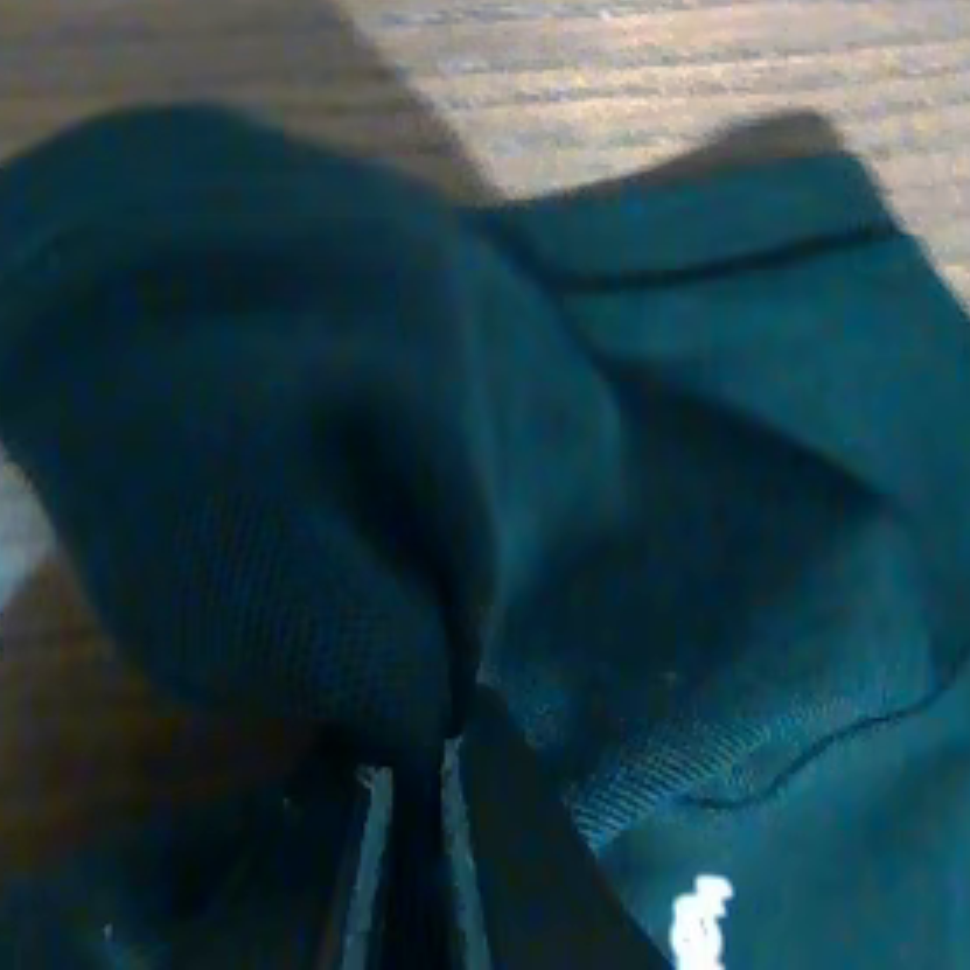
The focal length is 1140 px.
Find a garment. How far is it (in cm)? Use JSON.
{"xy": [586, 449], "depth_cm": 16.9}
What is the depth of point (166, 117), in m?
0.153
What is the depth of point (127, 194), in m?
0.148
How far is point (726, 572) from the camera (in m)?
0.173
